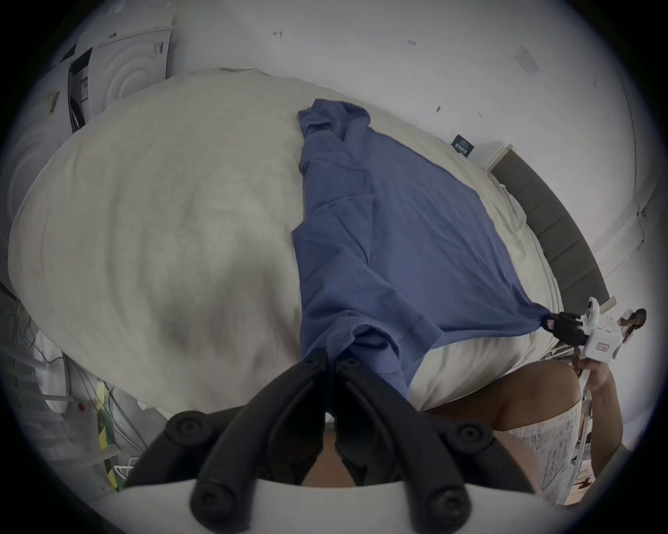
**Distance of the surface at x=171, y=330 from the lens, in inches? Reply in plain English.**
Looks like 4.4 inches.

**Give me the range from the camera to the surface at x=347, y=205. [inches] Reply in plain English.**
Looks like 8.5 inches.

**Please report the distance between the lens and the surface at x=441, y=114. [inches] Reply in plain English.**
Looks like 32.9 inches.

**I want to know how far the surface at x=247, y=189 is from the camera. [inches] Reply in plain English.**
I'd say 7.8 inches.

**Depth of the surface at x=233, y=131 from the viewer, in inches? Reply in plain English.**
Close to 9.7 inches.

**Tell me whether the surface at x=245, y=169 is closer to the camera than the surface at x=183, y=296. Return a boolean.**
False

